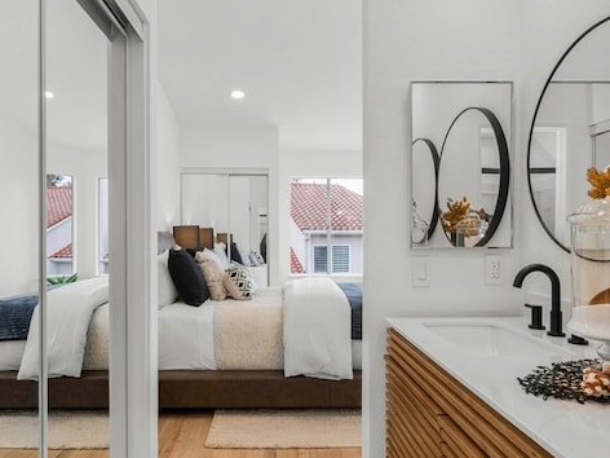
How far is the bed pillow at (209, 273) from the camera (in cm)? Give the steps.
Opposite edges: (204, 250), (223, 300)
Real span ~ 41.2 cm
Span in the image = sqrt((223 - 204)**2 + (300 - 250)**2) = 53 px
Focal length ~ 470 px
Depth = focal length * real span / span in the image = 470 * 41.2 / 53 = 365.4 cm
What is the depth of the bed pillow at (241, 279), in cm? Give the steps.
Opposite edges: (231, 263), (251, 298)
Real span ~ 30.5 cm
Span in the image = sqrt((251 - 231)**2 + (298 - 263)**2) = 40 px
Depth = focal length * real span / span in the image = 470 * 30.5 / 40 = 358.4 cm
